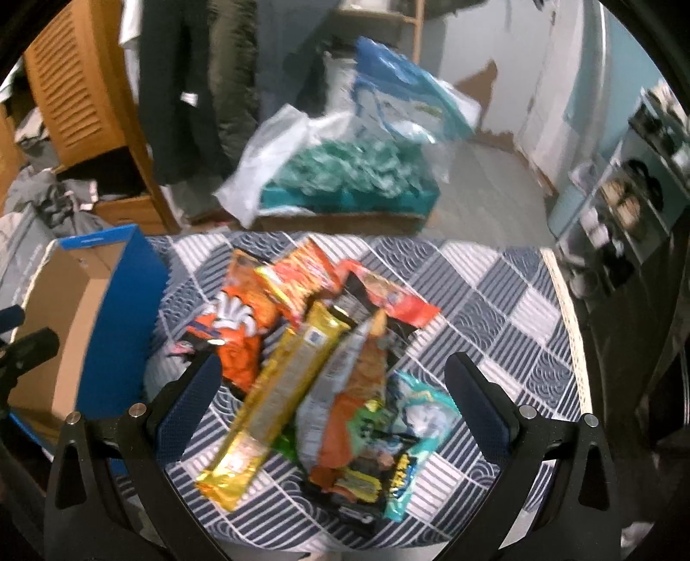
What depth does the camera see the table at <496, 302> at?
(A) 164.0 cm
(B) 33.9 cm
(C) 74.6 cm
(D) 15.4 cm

(B)

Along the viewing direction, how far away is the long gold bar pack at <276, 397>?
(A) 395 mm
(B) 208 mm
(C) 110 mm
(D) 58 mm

(B)

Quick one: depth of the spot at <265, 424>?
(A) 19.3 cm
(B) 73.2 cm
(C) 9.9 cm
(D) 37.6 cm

(A)

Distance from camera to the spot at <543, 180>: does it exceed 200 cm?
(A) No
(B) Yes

(A)

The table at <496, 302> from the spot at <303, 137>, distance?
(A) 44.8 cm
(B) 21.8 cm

(A)

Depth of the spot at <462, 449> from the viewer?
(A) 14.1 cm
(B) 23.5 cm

(B)

